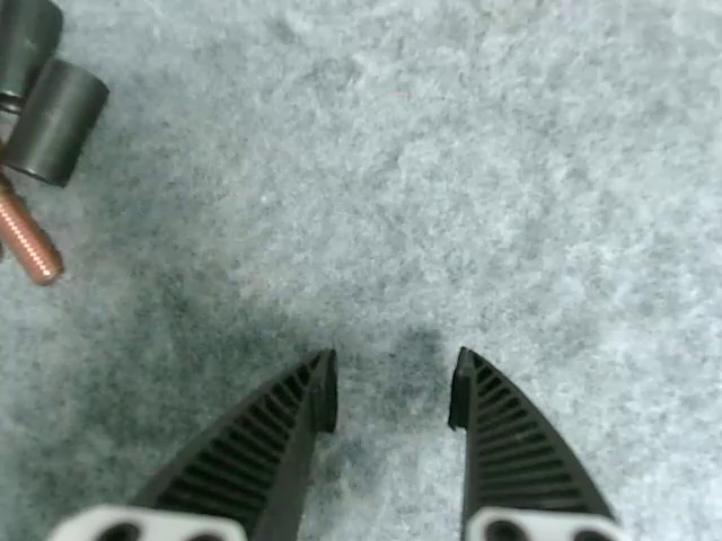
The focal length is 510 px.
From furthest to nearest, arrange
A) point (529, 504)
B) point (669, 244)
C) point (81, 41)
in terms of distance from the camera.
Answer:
point (81, 41)
point (669, 244)
point (529, 504)

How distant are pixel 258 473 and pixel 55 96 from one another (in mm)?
122

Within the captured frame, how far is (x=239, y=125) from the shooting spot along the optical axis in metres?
0.15

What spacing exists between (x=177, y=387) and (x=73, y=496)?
39 mm

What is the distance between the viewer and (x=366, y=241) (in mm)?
138

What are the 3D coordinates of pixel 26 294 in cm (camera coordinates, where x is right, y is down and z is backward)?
(-9.8, 0.7, -14.4)

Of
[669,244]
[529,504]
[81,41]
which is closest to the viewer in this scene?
[529,504]

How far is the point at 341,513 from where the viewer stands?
0.417 ft

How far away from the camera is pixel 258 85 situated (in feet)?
0.49

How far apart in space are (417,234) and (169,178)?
0.07 meters

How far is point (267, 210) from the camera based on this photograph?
14.2 cm

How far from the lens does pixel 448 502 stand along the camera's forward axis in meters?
0.13

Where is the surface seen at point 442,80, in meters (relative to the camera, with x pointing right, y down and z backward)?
(0.019, -0.054, -0.144)

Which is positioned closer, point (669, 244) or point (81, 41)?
point (669, 244)

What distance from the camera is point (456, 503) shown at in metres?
0.13

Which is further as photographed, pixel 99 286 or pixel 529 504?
pixel 99 286

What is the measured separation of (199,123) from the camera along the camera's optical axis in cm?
14.8

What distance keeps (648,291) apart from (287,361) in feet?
0.31

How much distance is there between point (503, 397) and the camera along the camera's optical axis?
10.4cm

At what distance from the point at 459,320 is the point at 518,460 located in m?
0.05

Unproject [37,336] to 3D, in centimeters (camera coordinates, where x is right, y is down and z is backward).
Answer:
(-9.3, 1.8, -14.2)

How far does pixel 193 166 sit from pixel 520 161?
0.301ft
